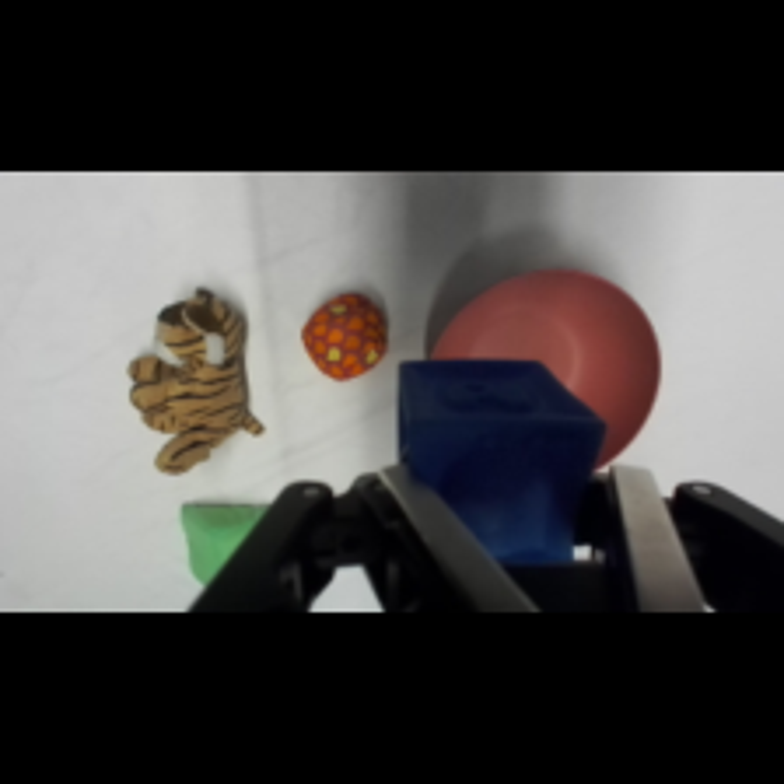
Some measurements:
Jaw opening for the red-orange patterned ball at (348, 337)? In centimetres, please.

6.3

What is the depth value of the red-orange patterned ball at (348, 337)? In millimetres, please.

317

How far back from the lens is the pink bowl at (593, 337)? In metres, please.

0.353

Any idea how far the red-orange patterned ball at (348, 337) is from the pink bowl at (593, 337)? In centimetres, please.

20.3

